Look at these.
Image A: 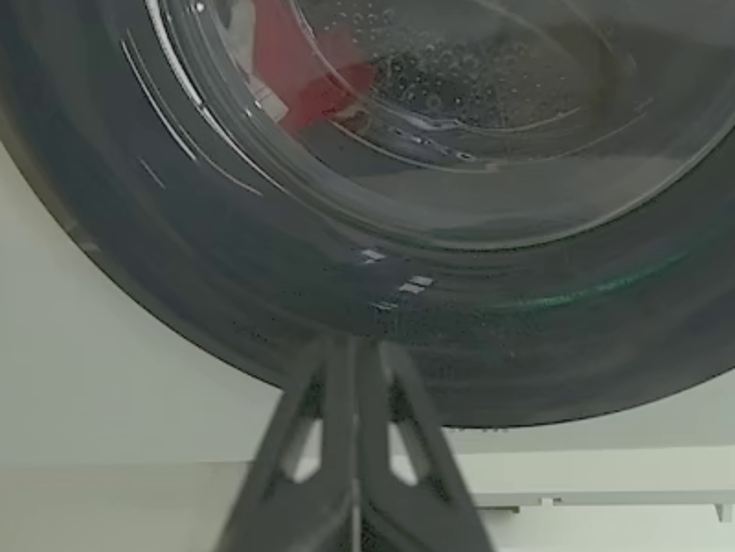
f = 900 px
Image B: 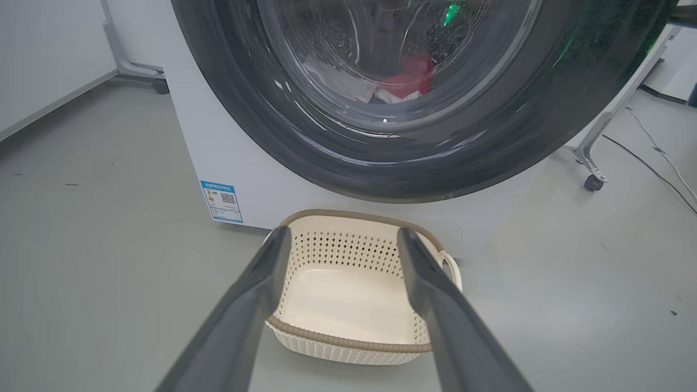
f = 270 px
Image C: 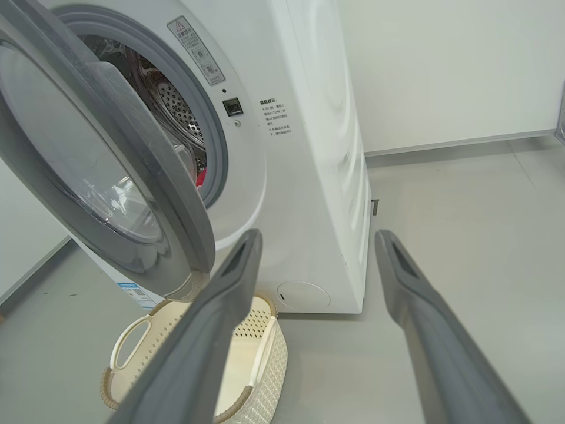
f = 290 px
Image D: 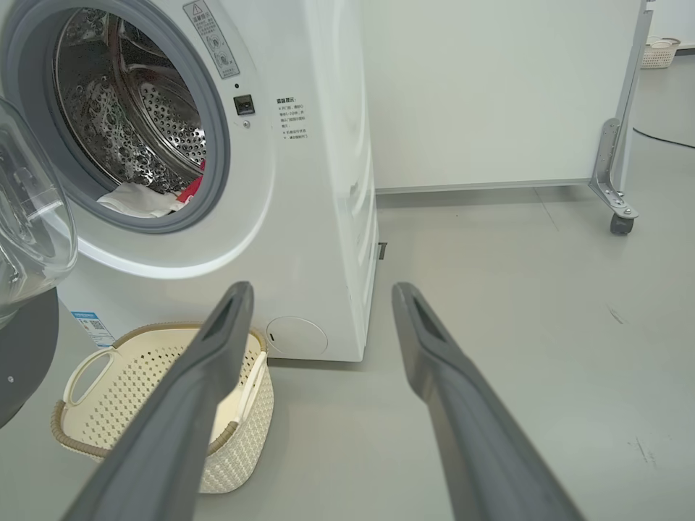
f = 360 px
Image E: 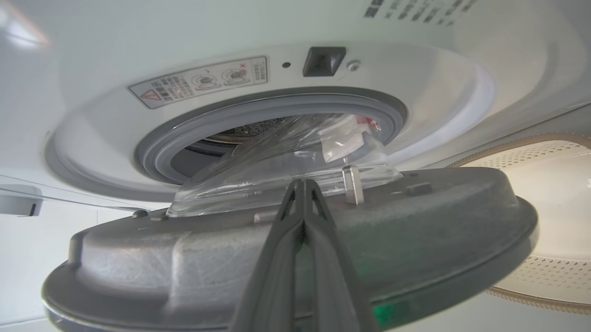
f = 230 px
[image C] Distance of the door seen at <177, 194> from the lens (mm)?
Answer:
276 mm
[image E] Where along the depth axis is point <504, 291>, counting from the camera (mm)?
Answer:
358 mm
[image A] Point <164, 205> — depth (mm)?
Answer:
444 mm
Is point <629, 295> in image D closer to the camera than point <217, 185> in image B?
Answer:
no
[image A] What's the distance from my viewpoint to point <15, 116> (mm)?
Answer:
422 mm
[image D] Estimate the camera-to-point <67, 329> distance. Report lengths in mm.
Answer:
863 mm
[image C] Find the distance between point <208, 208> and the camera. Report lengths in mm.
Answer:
532 mm
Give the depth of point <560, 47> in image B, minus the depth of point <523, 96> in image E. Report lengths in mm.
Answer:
73 mm
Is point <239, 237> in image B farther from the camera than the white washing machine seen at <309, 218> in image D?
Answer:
yes
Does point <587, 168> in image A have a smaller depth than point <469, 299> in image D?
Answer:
yes
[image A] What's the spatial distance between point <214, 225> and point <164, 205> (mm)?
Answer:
27 mm
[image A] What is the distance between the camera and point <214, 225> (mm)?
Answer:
456 mm
